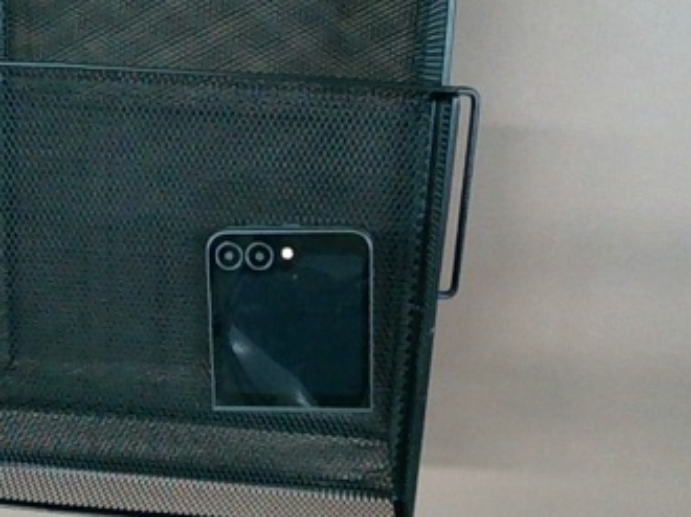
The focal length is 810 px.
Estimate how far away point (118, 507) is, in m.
0.37
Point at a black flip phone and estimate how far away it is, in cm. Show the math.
Position in the image: (287, 289)
Opposite edges: (290, 227), (290, 409)
Span in the image = 409 − 227 = 182 px
Actual span ≈ 8.2 cm
Depth = focal length × actual span ÷ span in the image = 810 × 8.2 ÷ 182 = 36.5 cm
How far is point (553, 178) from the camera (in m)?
0.47
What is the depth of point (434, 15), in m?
0.37
